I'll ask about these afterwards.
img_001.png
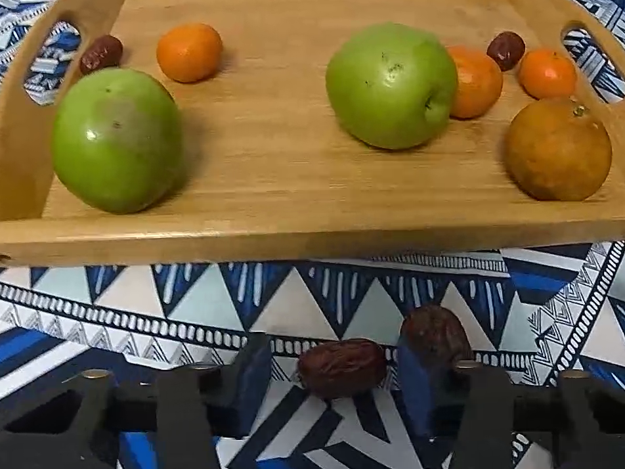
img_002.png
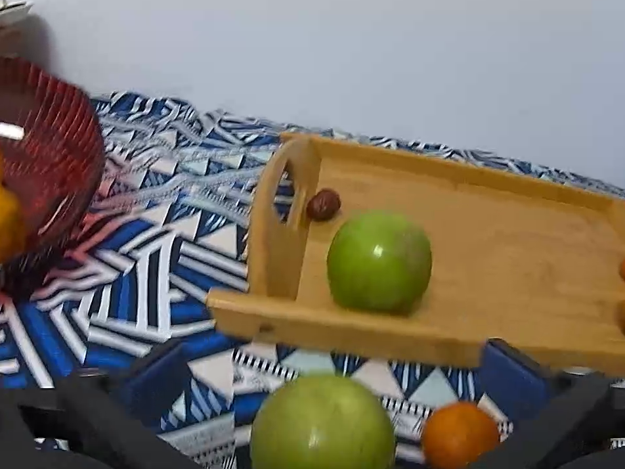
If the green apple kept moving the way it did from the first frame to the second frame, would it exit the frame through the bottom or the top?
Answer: The bottom
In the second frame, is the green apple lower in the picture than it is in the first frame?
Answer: Yes
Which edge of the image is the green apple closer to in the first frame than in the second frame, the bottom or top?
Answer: Top
